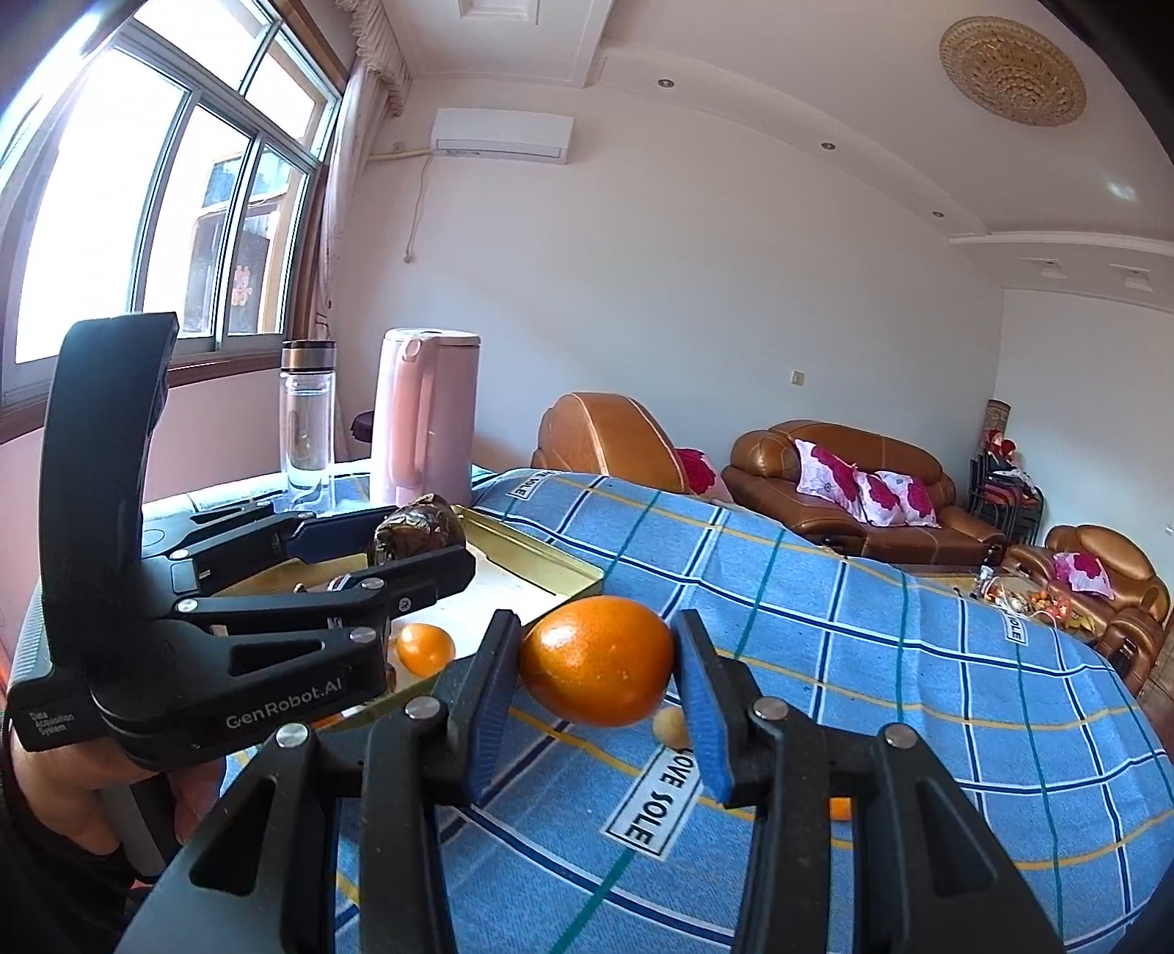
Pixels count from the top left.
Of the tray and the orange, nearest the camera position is the orange.
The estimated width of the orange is 4 centimetres.
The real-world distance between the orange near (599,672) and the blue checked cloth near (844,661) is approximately 35 centimetres.
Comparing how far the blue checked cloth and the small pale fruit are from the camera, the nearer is the small pale fruit.
